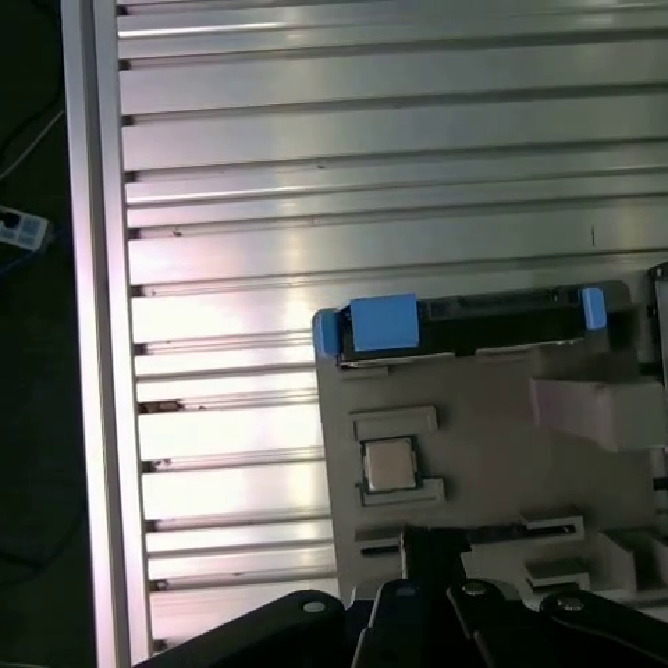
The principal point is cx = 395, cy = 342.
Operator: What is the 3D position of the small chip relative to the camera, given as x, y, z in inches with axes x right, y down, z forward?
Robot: -0.2, 3.1, 14.0
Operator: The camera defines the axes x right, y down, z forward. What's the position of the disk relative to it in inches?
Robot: 1.1, -0.4, 8.8
